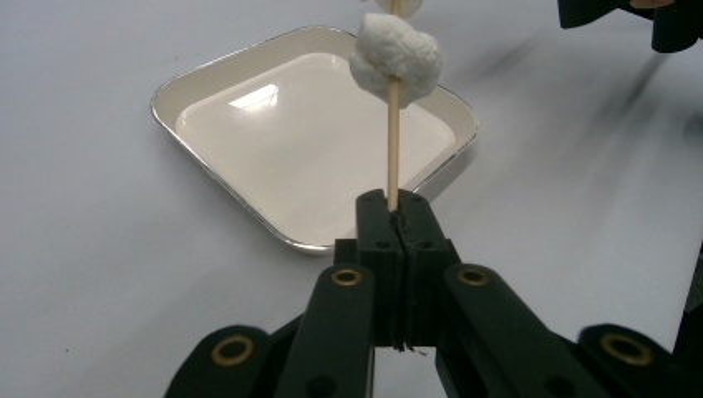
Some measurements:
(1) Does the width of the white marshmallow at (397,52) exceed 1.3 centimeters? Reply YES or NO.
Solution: YES
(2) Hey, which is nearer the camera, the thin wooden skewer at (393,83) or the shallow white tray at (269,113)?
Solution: Going with the thin wooden skewer.
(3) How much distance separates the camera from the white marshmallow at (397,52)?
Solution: Somewhere near 10.0 centimeters.
